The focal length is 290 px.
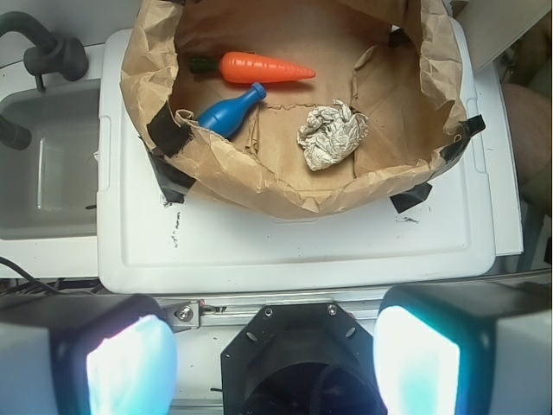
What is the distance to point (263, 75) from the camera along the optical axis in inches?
11.05

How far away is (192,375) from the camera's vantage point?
0.285m

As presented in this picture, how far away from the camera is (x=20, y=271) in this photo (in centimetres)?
29.7

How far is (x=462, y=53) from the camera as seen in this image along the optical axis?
11.60 inches

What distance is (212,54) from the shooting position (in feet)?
0.986

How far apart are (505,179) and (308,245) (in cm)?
22.9

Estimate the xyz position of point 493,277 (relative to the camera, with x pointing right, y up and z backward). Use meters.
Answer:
(0.243, -0.069, -0.281)

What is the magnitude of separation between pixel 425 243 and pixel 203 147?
9.57 inches

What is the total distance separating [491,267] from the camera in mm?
285

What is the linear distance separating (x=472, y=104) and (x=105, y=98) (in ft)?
1.346

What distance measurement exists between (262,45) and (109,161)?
0.210 meters

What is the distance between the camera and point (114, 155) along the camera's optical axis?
12.11 inches

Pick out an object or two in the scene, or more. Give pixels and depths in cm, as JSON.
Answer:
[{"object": "grey sink", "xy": [44, 163], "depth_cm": 34.0}, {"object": "white lid", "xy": [302, 247], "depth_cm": 29.1}]

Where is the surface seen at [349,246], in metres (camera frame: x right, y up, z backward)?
(0.088, -0.036, -0.290)

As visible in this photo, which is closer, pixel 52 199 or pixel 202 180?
pixel 202 180

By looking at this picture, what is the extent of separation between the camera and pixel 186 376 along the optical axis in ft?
0.934

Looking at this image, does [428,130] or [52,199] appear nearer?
[428,130]
